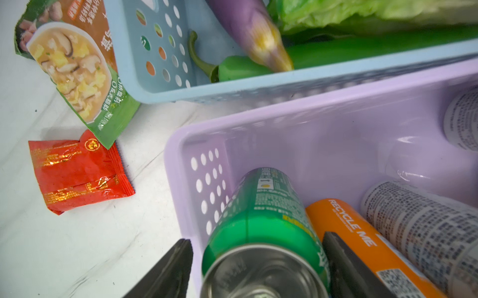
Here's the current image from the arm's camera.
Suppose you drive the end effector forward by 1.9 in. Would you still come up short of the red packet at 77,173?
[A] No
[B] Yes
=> B
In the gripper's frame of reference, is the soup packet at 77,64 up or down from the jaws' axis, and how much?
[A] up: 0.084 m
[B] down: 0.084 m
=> A
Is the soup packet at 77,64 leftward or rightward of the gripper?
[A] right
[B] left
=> B
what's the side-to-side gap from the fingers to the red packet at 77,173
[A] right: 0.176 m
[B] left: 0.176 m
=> B
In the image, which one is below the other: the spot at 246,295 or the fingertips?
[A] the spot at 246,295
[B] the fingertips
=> A
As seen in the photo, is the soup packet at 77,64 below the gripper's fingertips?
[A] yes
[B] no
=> B
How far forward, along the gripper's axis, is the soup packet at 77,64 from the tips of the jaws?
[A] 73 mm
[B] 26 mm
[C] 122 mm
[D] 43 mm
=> C
